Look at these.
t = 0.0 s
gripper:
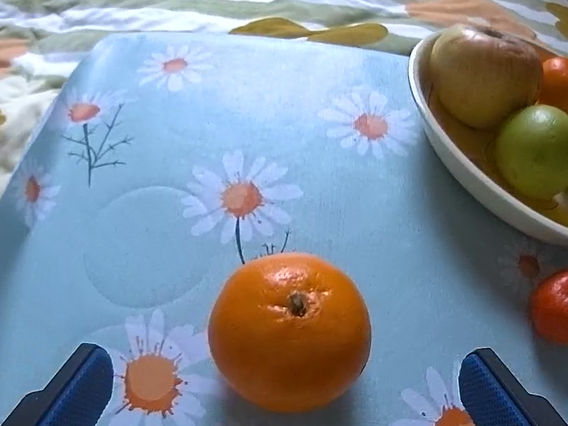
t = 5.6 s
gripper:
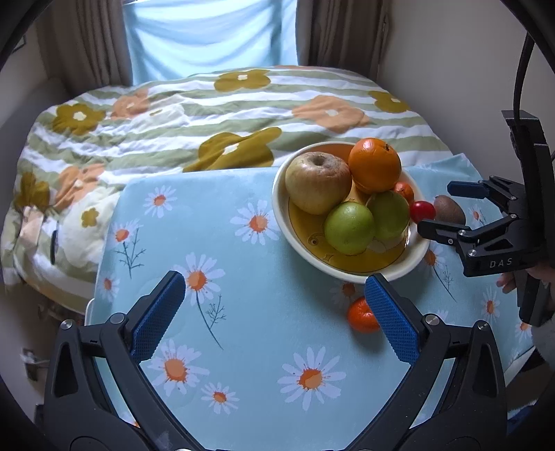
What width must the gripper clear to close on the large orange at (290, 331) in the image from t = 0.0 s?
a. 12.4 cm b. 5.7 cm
b. 5.7 cm
